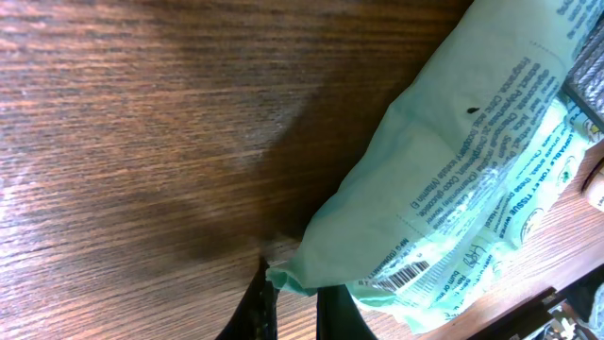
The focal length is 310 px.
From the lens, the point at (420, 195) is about 72 mm away.
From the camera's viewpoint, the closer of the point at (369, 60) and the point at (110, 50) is the point at (110, 50).
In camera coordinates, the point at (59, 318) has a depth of 72 mm.
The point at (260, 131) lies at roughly 68 mm from the camera.
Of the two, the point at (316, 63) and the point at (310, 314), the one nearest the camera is the point at (316, 63).
